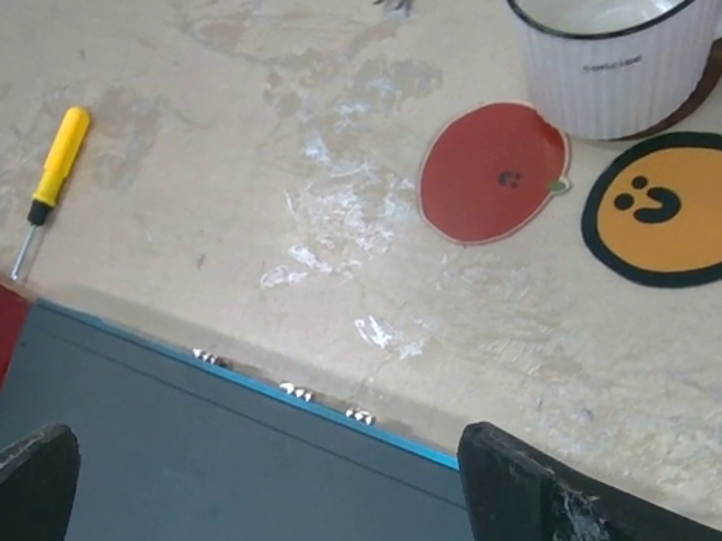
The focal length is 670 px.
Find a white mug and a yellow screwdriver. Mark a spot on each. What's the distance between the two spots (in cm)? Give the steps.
White mug: at (620, 37), depth ~ 26.6 cm
Yellow screwdriver: at (73, 129), depth ~ 53.2 cm
Difference in the image plane ~ 30.4 cm
Depth difference = 53.2 - 26.6 = 26.6 cm
Straight-line distance = sqrt(difference in the image plane**2 + depth difference**2) = sqrt(30.4**2 + 26.6**2) = 40.4 cm
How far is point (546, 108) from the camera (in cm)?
34.9
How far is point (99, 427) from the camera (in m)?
0.428
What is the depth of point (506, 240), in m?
0.376
